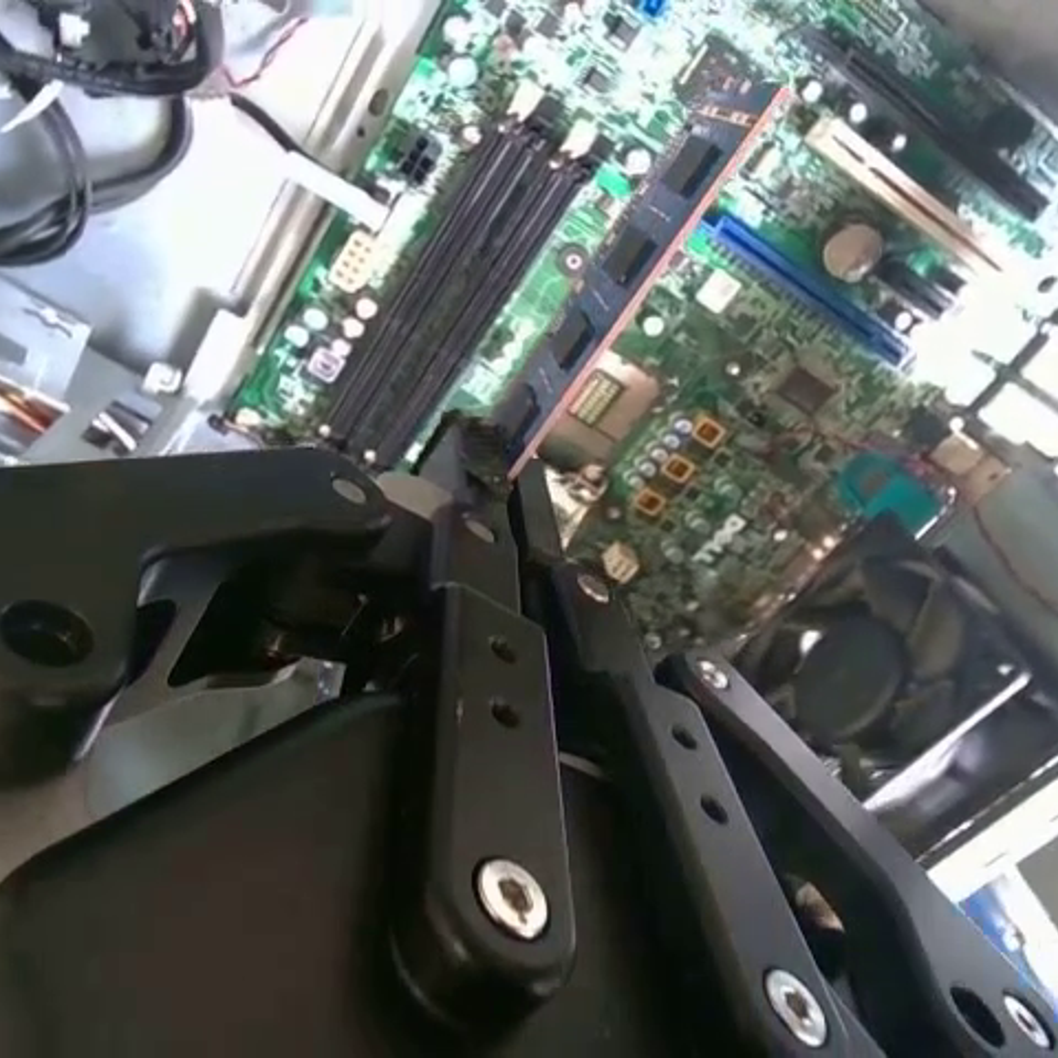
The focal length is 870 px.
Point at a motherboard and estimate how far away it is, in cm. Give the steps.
Position in the image: (750, 203)
Edge pixels: (388, 116), (947, 413)
Apparent span = √((947 − 388)² + (413 − 116)²) = 633 px
True span ≈ 23.9 cm
Distance = focal length × true span / apparent span = 870 × 23.9 / 633 = 32.8 cm
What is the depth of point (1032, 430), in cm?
31.2
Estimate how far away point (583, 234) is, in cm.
31.1
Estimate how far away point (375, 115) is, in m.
0.30
